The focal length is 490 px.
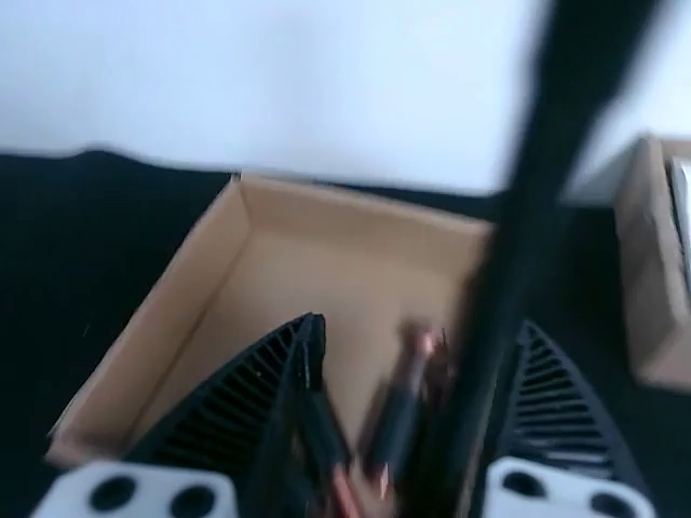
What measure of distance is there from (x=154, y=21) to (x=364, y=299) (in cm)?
18.3

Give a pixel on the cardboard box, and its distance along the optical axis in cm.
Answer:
[215, 290], 27.1 cm

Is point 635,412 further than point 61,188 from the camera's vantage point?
No

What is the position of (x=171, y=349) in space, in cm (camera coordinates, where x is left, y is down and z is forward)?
(9.5, 4.5, 24.7)

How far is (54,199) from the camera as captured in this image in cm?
33.1

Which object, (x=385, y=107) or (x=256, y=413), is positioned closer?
(x=256, y=413)

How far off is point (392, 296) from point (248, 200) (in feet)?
0.323

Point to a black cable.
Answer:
[539,163]

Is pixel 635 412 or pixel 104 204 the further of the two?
pixel 104 204

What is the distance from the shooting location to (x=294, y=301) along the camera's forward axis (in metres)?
0.264

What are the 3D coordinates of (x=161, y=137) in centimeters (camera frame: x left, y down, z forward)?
(13.0, -8.0, 32.2)

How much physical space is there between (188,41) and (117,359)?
16.8 centimetres

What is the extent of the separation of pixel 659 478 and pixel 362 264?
0.166 m

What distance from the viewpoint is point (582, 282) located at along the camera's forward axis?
253 mm

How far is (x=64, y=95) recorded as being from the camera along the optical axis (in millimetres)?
309

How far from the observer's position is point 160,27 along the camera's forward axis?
25.8 cm

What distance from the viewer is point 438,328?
0.805 feet

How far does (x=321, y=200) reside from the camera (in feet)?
0.842

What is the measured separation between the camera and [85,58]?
0.282 m
